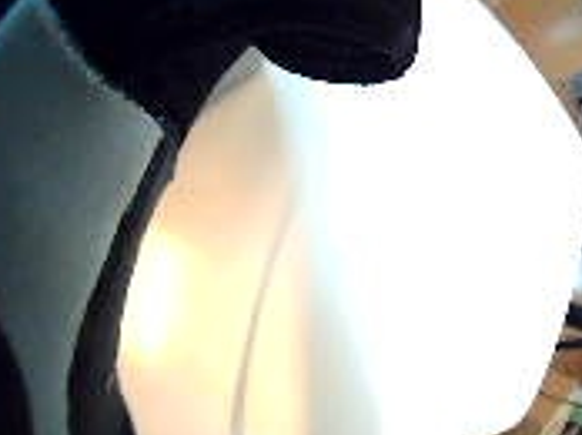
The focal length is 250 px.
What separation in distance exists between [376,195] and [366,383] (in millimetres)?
226

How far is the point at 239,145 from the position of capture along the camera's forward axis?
238 millimetres

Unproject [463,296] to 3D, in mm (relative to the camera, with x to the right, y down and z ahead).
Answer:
(224, 106, 272)

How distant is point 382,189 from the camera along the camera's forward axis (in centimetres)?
25.3

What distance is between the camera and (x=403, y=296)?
0.261 m

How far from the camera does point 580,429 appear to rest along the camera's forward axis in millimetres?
584

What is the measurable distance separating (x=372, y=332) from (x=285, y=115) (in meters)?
0.248

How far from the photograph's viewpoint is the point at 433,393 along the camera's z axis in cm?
26.9

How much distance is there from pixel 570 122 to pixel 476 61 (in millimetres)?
323

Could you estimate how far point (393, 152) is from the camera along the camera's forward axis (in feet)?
0.832

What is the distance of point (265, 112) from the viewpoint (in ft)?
0.786

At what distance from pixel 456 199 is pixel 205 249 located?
0.933 ft

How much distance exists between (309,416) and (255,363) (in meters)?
0.101

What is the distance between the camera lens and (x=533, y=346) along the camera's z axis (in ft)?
0.986

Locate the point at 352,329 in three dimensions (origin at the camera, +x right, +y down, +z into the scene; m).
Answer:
(0.061, 0.123, 0.254)

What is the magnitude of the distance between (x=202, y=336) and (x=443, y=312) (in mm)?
284

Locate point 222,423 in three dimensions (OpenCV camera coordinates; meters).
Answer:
(-0.097, 0.219, 0.235)

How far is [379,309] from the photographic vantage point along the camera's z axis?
25.7 cm
